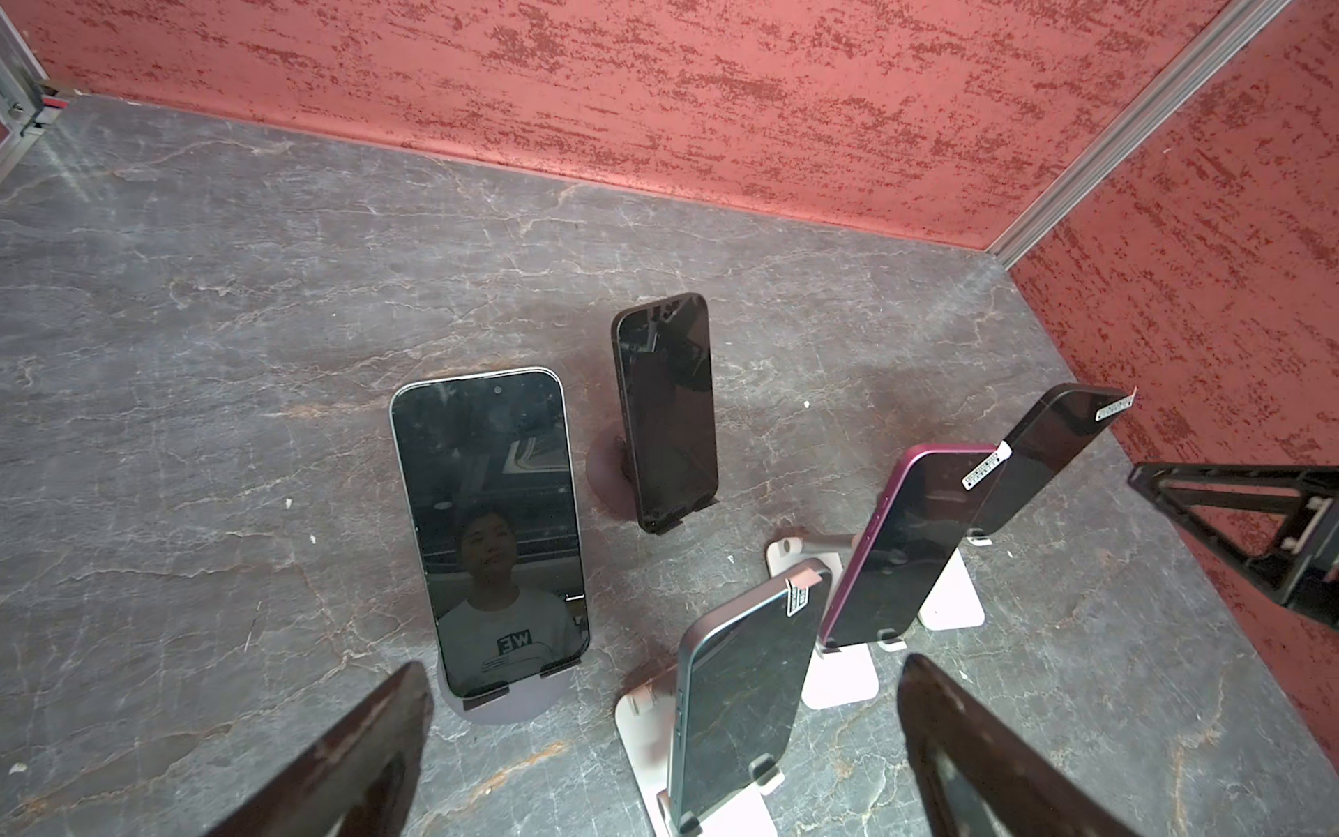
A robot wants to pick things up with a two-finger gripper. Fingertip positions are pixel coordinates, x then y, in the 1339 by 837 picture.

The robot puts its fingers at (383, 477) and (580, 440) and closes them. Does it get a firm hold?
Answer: Yes

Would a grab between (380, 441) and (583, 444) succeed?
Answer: Yes

